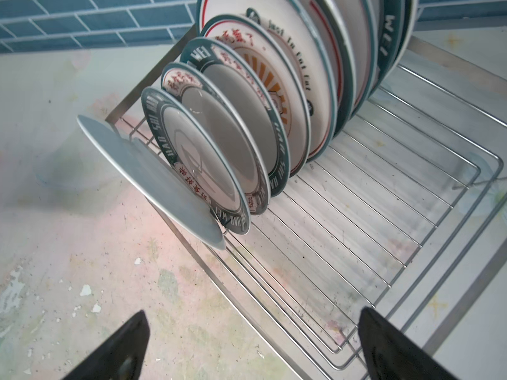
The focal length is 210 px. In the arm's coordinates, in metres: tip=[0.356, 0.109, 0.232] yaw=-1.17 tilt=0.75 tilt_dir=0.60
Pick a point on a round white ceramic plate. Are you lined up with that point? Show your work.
Round white ceramic plate: pixel (164, 115)
Going straight down, the gripper lands at: (277, 280)
Offset right in the image ≈ -0.108 m
Offset up in the image ≈ 0.168 m
Image right, in the arm's axes = (cos(yaw), sin(yaw)) = (cos(-1.17), sin(-1.17)) = (0.390, -0.921)
Image up, in the arm's axes = (-sin(yaw), cos(yaw)) = (0.921, 0.390)
Move = offset right * image right + offset up * image up = -0.108 * (0.390, -0.921) + 0.168 * (0.921, 0.390) = (0.113, 0.165) m
New position = tip + move = (0.356, 0.109) + (0.113, 0.165) = (0.469, 0.274) m
Distance to move = sqrt(0.113^2 + 0.165^2) = 0.200 m
Lined up (within 0.02 m)? 0.200 >= 0.02, so no
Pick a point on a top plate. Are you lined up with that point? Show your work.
Top plate: pixel (185, 83)
Going straight down, the gripper lands at: (277, 280)
Offset right in the image ≈ -0.073 m
Offset up in the image ≈ 0.183 m
Image right, in the arm's axes = (cos(yaw), sin(yaw)) = (cos(-1.17), sin(-1.17)) = (0.390, -0.921)
Image up, in the arm's axes = (-sin(yaw), cos(yaw)) = (0.921, 0.390)
Move = offset right * image right + offset up * image up = -0.073 * (0.390, -0.921) + 0.183 * (0.921, 0.390) = (0.140, 0.139) m
New position = tip + move = (0.356, 0.109) + (0.140, 0.139) = (0.496, 0.248) m
Distance to move = sqrt(0.140^2 + 0.139^2) = 0.197 m
Lined up (within 0.02 m)? 0.197 >= 0.02, so no
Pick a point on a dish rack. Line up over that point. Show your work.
Dish rack: pixel (369, 211)
Going straight down, the gripper lands at: (277, 280)
Offset right in the image ≈ 0.134 m
Offset up in the image ≈ 0.088 m
Image right, in the arm's axes = (cos(yaw), sin(yaw)) = (cos(-1.17), sin(-1.17)) = (0.390, -0.921)
Image up, in the arm's axes = (-sin(yaw), cos(yaw)) = (0.921, 0.390)
Move = offset right * image right + offset up * image up = 0.134 * (0.390, -0.921) + 0.088 * (0.921, 0.390) = (0.133, -0.089) m
New position = tip + move = (0.356, 0.109) + (0.133, -0.089) = (0.489, 0.020) m
Distance to move = sqrt(0.133^2 + (-0.089)^2) = 0.160 m
Lined up already (within 0.02 m)? 0.160 >= 0.02, so no
